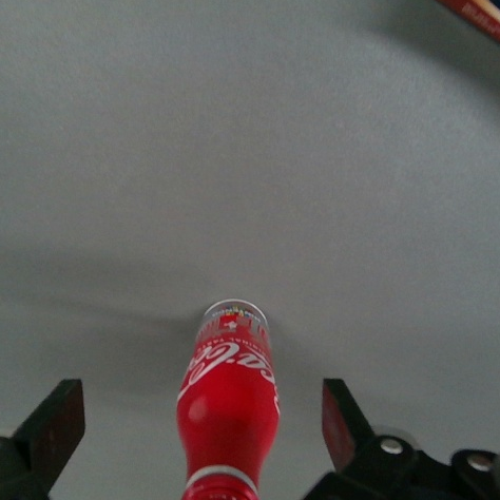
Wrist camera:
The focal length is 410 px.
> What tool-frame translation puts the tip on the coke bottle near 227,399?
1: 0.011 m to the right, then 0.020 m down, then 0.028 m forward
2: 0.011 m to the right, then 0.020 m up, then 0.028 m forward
1
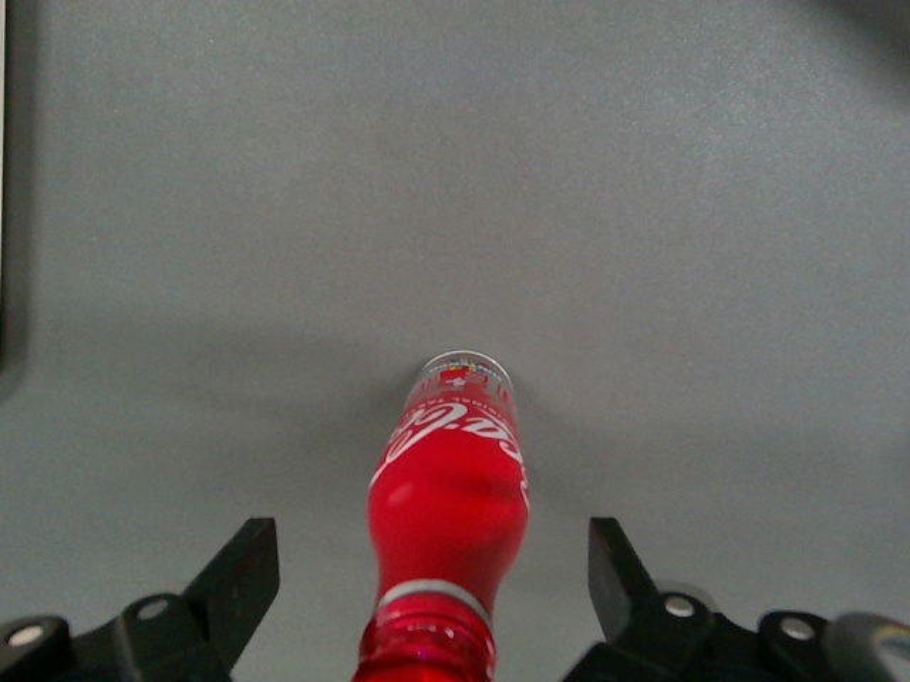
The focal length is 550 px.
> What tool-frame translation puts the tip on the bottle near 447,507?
0.006 m to the right, then 0.008 m up, then 0.004 m back
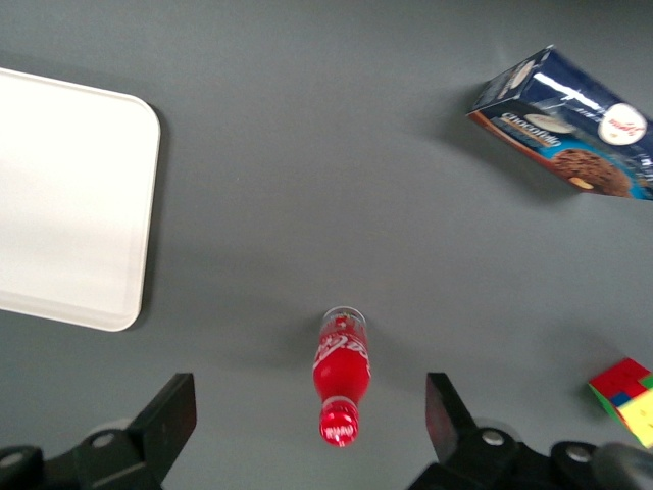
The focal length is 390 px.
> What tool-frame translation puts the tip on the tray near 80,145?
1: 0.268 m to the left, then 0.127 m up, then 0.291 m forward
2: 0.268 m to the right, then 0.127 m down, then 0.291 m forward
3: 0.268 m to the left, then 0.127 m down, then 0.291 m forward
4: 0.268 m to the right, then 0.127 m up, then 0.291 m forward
1
